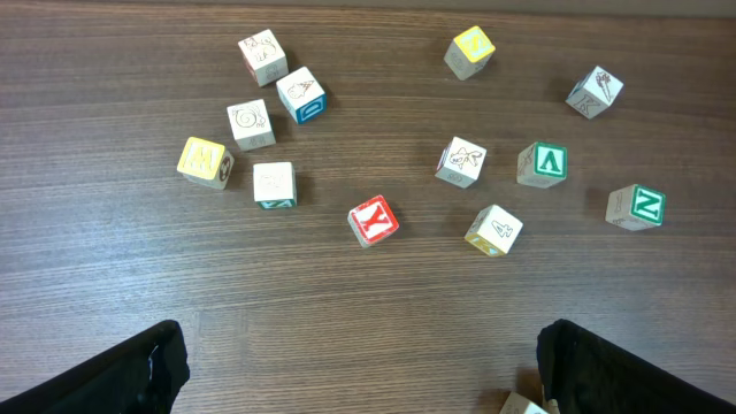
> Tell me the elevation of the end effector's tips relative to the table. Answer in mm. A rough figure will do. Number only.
215
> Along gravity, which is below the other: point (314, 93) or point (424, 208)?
point (424, 208)
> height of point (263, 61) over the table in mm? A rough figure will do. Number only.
31
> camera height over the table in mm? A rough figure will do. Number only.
315
